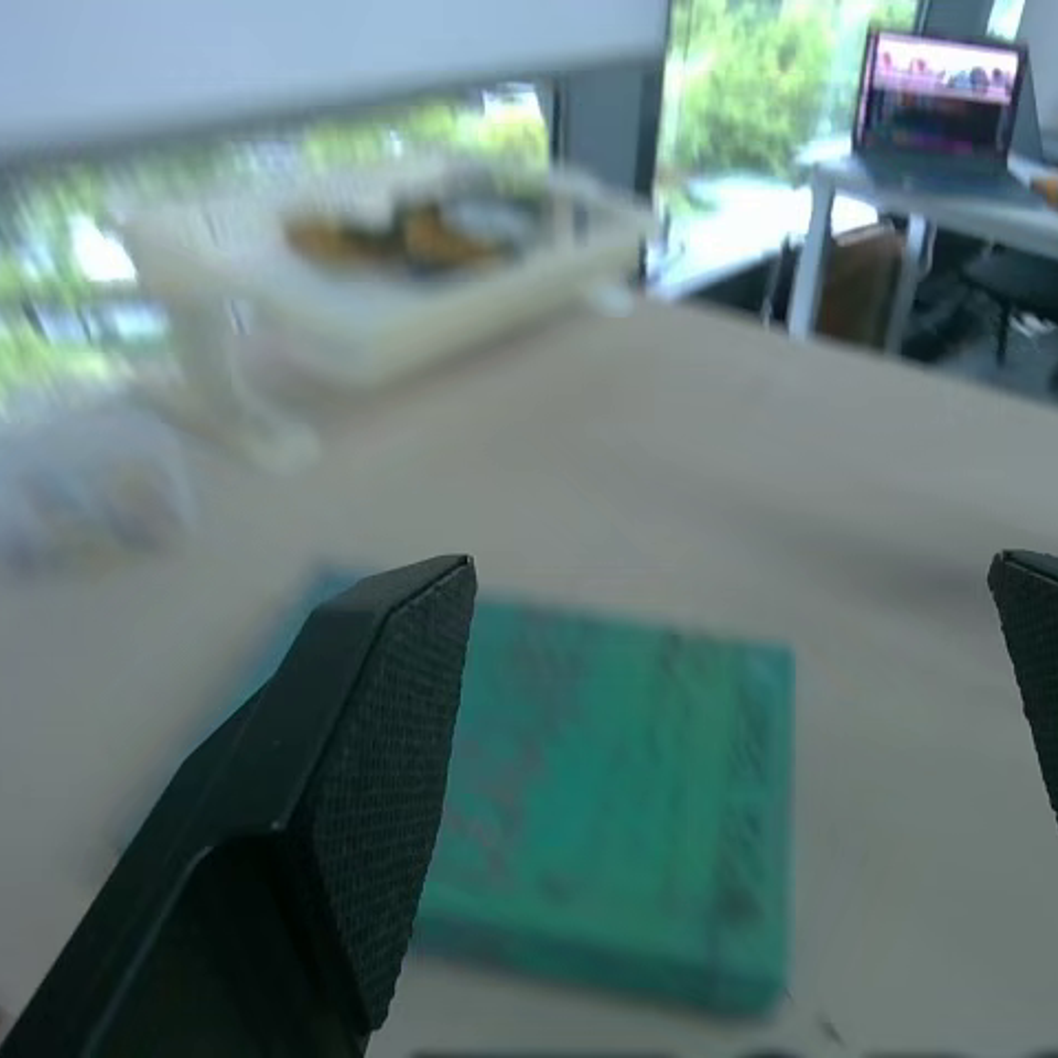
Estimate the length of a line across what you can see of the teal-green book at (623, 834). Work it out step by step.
Real size ≈ 14.7 cm
Opposite edges: (595, 986), (663, 624)
Size in pixels = √((663 − 595)² + (986 − 624)²) = 368 px
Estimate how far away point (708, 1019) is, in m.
0.282
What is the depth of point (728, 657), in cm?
37.2
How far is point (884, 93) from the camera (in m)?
1.312
